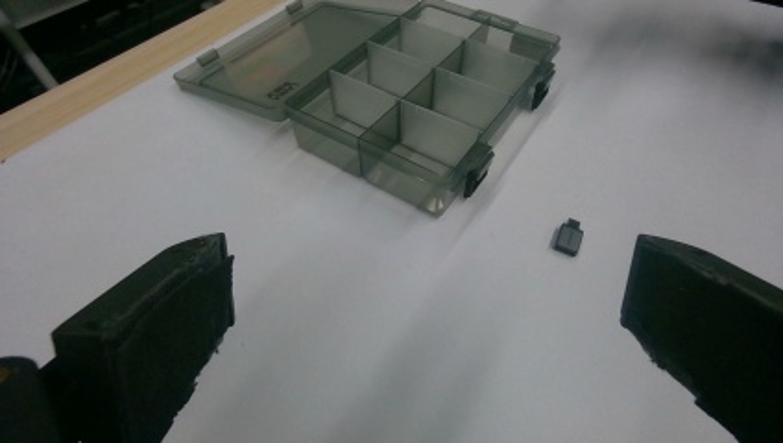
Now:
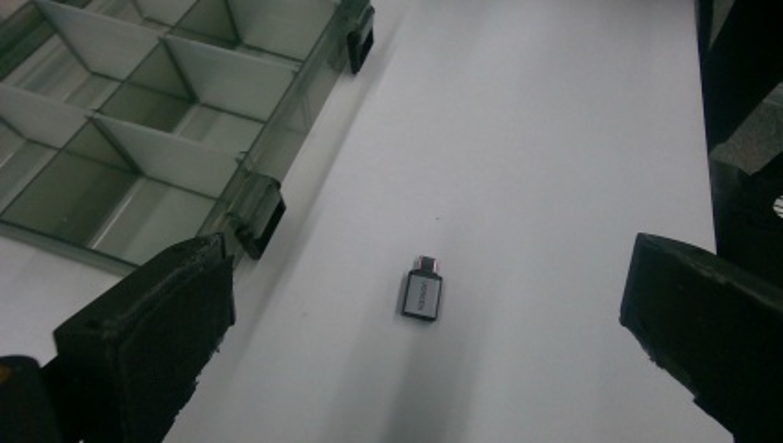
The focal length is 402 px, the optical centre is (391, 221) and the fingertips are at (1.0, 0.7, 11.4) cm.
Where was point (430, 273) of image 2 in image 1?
[576, 228]
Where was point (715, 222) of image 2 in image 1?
out of view
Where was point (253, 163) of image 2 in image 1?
[485, 139]
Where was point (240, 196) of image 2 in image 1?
[477, 154]
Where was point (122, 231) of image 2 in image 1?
[384, 173]
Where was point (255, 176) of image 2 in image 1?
[485, 147]
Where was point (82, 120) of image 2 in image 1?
[388, 103]
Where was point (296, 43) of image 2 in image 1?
[507, 83]
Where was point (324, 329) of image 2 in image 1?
[503, 244]
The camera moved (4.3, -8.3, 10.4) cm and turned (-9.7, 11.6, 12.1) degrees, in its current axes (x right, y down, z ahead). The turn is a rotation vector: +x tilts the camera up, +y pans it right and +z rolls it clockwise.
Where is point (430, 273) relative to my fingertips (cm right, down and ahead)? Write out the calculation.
Match in image 1: (576, 228)
Lens distortion: small
Corrected for the turn = (576, 228) rotated by (9.7, -11.6, -12.1) degrees = (478, 133)
Parallax in y = 133 - 273 = -140 px
Pixels from centre = 133 - 221 = -88 px
Depth = (focal length × move down - pixels from centre × move ahead) / parallax = (402 × (-8.3) - (-88) × 10.4) / (-140) = (-3336.6 - (-915.2)) / (-140) = -2421.4 / (-140) = 17.3 cm
Right of the camera = (x - centre x) × depth / focal length = (430 - 391) × 17.3 / 402 = 1.7 cm
Down from the camera = (y - centre y) × depth / focal length = (273 - 221) × 17.3 / 402 = 2.2 cm
From the fingertips = (right, down, depth) - fingertips = (1.7, 2.2, 17.3) - (1.0, 0.7, 11.4) = (0.7, 1.5, 5.9) cm
Would the fingertips close on that exact spot? no
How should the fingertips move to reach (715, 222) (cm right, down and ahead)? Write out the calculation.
Match in image 1: out of view, so can't triangulate
Depth by eye ≈ 25.3 cm
Right of the camera ≈ 20.6 cm
Down from the camera ≈ 0.0 cm
From the fingertips = (right, down, depth) - fingertips = (20.6, 0.0, 25.3) - (1.0, 0.7, 11.4) = (19.6, -0.7, 13.9) cm
Would the fingertips close on that exact spot? no
